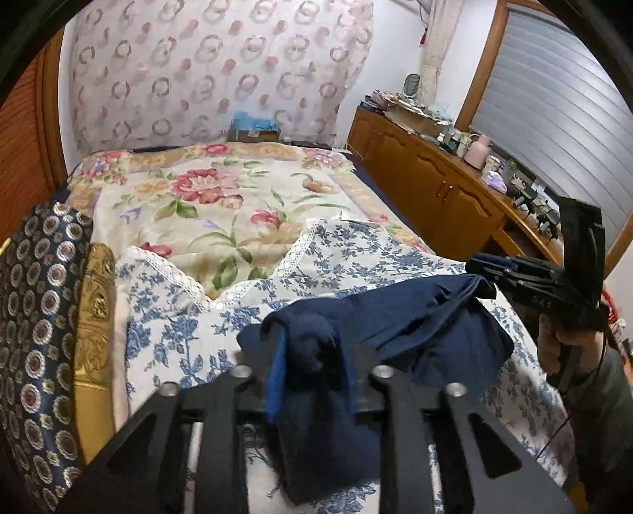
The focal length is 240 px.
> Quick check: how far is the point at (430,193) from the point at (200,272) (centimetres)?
136.6 centimetres
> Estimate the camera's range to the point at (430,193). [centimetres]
135.4 centimetres
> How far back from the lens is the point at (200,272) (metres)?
0.539 metres
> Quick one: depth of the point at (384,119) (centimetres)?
157.0 centimetres
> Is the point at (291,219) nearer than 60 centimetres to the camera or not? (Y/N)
N
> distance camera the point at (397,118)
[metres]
1.469 metres
